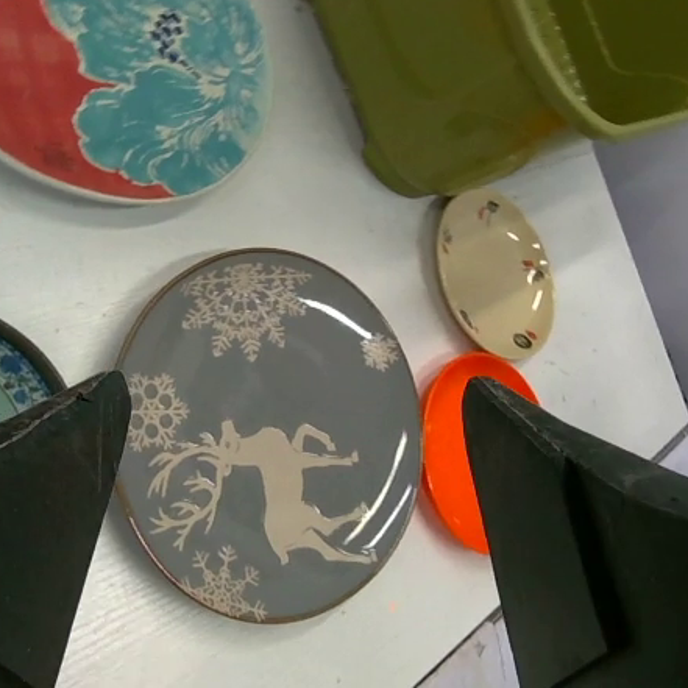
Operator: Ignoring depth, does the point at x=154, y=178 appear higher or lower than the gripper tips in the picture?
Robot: higher
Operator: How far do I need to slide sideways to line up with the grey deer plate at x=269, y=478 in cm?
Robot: left by 2.2 centimetres
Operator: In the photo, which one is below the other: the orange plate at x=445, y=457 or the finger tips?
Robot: the orange plate at x=445, y=457
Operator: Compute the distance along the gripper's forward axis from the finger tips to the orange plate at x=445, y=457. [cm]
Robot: approximately 12.4 centimetres
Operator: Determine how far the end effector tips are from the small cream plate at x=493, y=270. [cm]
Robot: approximately 42.5 centimetres
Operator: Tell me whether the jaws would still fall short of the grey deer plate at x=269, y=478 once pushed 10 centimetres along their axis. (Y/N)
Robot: N
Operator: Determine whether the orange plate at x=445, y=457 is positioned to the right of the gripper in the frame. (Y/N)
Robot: Y
